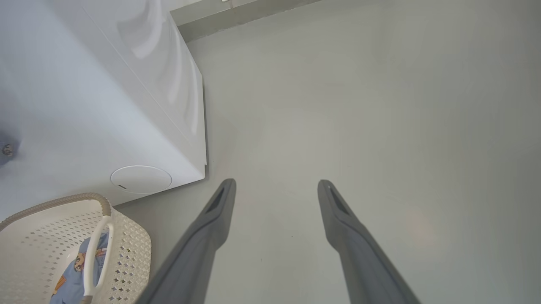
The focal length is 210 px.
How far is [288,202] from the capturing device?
440 millimetres

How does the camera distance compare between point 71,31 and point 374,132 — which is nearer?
point 71,31

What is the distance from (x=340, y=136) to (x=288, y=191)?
188mm

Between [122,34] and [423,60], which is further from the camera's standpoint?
[423,60]

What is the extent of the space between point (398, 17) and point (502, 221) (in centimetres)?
75.1

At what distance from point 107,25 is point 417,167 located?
57.2 cm

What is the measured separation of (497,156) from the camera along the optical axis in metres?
0.410

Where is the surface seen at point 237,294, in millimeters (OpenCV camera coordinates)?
(-56, 220, 367)

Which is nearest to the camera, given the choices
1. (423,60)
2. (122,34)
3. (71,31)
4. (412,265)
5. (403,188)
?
(71,31)

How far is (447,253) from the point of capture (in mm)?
337

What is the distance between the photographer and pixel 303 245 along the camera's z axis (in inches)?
15.35

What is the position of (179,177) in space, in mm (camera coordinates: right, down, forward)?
(-189, 19, 445)

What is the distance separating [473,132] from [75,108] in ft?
2.409

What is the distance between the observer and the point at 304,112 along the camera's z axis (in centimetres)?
56.4

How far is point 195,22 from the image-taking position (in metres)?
0.880

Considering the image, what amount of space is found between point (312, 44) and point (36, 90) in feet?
2.436

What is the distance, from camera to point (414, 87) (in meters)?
0.544

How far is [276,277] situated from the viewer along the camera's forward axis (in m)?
0.370

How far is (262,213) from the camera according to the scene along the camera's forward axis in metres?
0.438

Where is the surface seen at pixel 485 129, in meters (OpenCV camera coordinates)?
(0.483, -0.088, 0.446)

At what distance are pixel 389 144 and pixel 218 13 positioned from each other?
873 millimetres

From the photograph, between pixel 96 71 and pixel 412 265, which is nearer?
pixel 96 71

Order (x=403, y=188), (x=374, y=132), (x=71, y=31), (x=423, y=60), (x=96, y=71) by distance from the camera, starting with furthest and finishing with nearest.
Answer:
1. (x=423, y=60)
2. (x=374, y=132)
3. (x=403, y=188)
4. (x=96, y=71)
5. (x=71, y=31)
